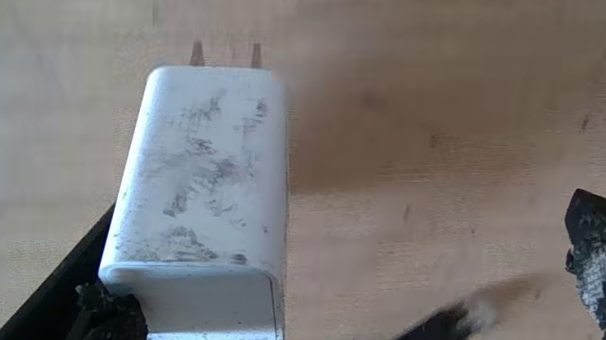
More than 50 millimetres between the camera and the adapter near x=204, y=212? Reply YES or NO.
YES.
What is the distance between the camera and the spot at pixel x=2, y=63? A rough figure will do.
In this image, the depth of the spot at pixel x=2, y=63 is roughly 151 millimetres.
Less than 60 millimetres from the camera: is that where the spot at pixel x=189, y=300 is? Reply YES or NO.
NO.
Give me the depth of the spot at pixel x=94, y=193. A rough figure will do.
Measured from the camera, the spot at pixel x=94, y=193 is 166 millimetres away.
